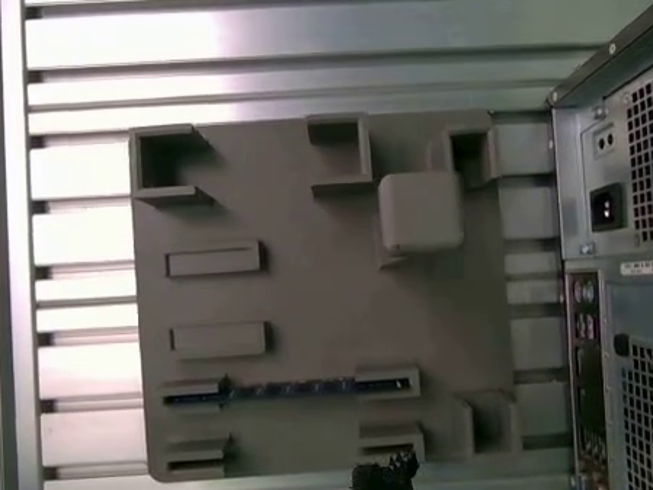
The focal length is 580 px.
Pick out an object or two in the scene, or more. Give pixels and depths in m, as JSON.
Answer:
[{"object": "grey holder block", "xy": [320, 307], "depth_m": 0.340}]

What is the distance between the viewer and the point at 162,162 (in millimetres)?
337

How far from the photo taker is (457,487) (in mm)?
338

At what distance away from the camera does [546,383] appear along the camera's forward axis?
0.342 metres

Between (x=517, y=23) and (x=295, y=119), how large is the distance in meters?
0.151

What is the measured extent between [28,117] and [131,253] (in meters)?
0.106

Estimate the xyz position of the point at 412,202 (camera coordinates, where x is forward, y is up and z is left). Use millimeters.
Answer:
(203, 15, -30)

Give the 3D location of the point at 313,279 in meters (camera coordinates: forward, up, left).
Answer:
(0.341, -0.021, 0.007)

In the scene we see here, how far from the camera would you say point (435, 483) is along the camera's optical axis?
13.30 inches

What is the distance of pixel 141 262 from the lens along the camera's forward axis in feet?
1.124

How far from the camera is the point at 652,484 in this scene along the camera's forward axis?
247 mm

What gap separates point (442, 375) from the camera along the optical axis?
33.7 centimetres

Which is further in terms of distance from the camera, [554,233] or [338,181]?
[554,233]

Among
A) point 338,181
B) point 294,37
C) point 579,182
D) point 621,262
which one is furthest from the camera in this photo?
point 294,37

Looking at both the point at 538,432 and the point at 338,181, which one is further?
the point at 538,432

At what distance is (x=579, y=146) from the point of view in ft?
1.105

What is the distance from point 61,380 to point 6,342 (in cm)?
4.0

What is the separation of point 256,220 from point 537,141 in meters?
0.178
